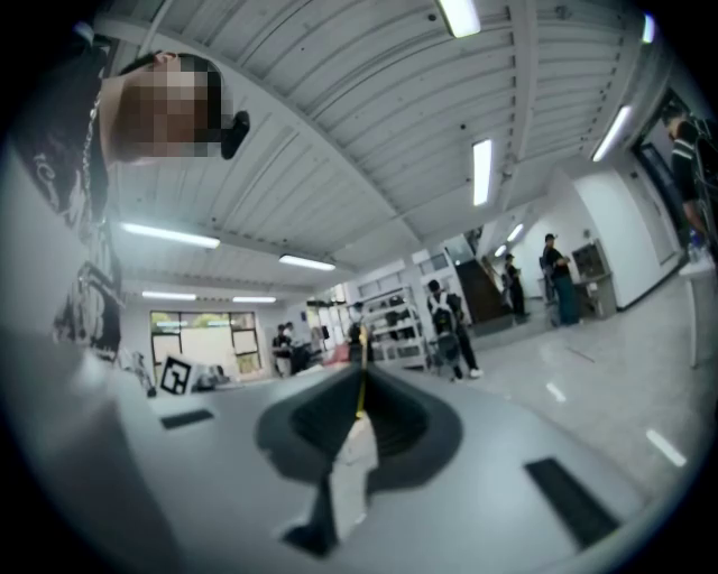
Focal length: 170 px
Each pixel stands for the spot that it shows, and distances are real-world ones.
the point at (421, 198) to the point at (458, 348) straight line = 2.38 metres
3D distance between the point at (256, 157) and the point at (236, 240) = 1.42 metres
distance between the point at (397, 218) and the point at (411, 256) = 1.81 metres
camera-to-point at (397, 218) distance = 2.53 metres
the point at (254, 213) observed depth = 1.94 metres
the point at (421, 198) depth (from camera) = 2.54 metres
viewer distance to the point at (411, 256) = 4.18 metres
